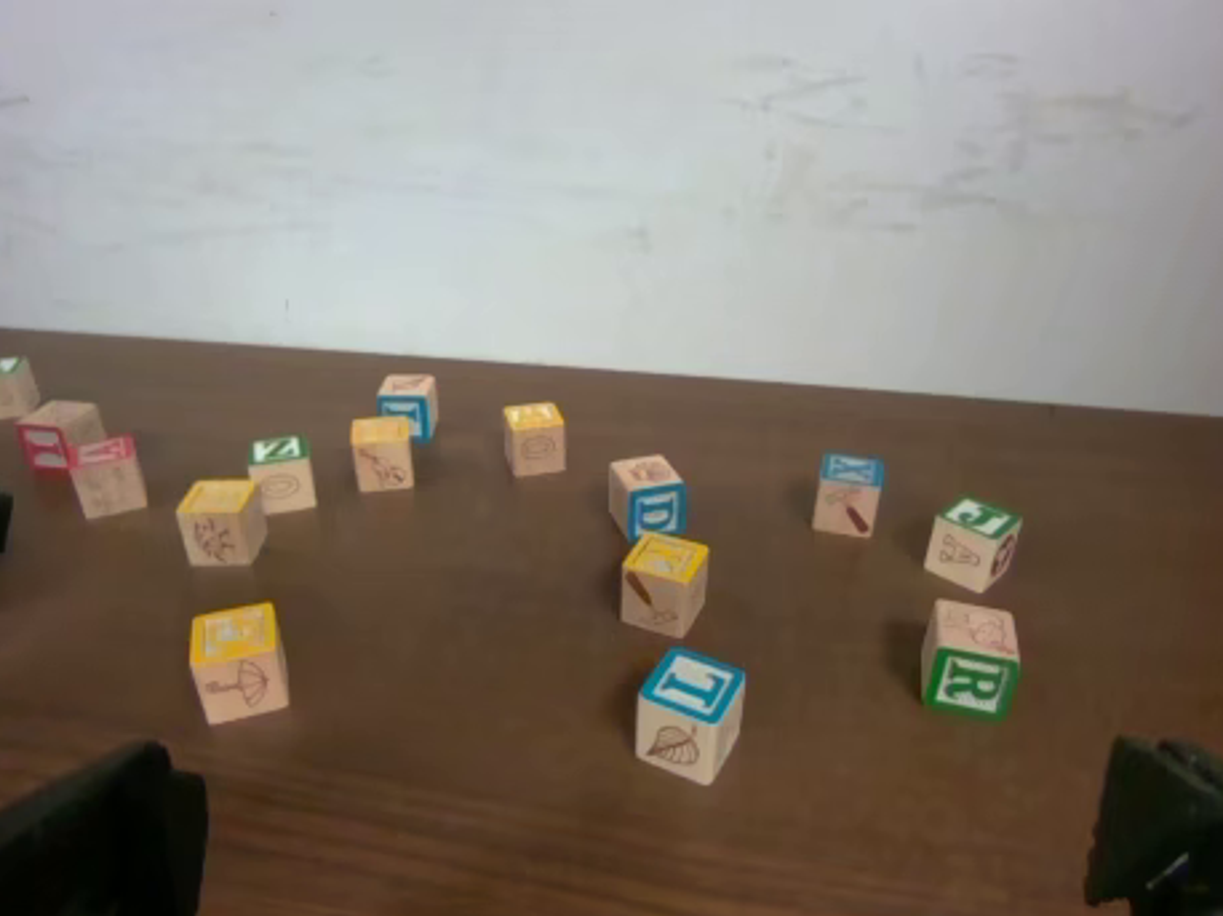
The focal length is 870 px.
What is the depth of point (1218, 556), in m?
0.440
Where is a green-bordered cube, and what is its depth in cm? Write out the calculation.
Position in the image: (970, 655)
Endpoints: (961, 712), (981, 607)
Size in the image = sqrt((981 - 961)^2 + (712 - 607)^2) = 107 px
Real size ≈ 4.3 cm
Depth = focal length * real size / size in the image = 870 * 4.3 / 107 = 35.0 cm
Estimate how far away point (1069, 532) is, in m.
0.458
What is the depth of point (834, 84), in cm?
52.0
